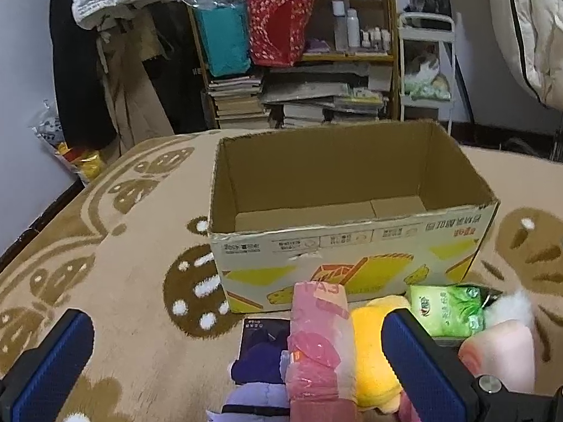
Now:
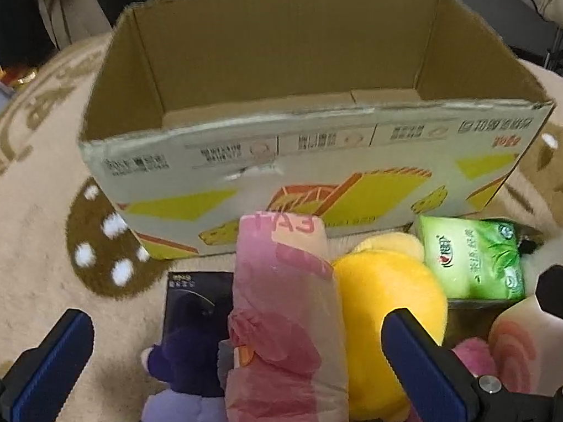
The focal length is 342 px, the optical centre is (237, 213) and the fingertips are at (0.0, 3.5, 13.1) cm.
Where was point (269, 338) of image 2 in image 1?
[311, 347]
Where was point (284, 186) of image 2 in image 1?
[322, 265]
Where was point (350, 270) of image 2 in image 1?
[360, 317]
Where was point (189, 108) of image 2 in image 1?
[256, 211]
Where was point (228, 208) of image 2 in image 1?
[288, 278]
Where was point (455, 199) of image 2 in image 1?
[436, 273]
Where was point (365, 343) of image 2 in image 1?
[367, 360]
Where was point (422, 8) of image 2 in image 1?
[419, 140]
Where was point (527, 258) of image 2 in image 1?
[486, 309]
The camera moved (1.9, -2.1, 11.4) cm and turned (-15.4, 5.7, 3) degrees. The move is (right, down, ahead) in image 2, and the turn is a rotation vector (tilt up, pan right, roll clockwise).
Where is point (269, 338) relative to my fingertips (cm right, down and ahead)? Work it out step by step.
Match in image 1: (311, 347)
Lens distortion: too large to triangulate
Estimated depth ≈ 12.7 cm
Right of the camera ≈ 1.2 cm
Down from the camera ≈ 4.9 cm
From the fingertips = (right, down, depth) - fingertips = (1.2, 4.9, 12.7) - (0.0, 3.5, 13.1) = (1.2, 1.4, -0.4) cm
Between the fingers? maybe
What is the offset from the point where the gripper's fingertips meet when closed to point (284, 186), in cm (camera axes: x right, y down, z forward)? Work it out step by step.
Match in image 1: (322, 265)
Lens distortion: too large to triangulate
Estimated depth ≈ 15.9 cm
Right of the camera = (x - centre x) · depth / focal length = (284 - 237) · 15.9 / 342 = 2.2 cm
Down from the camera = (y - centre y) · depth / focal length = (186 - 213) · 15.9 / 342 = -1.3 cm
From the fingertips = (right, down, depth) - fingertips = (2.2, -1.3, 15.9) - (0.0, 3.5, 13.1) = (2.2, -4.8, 2.8) cm
Between the fingers? no
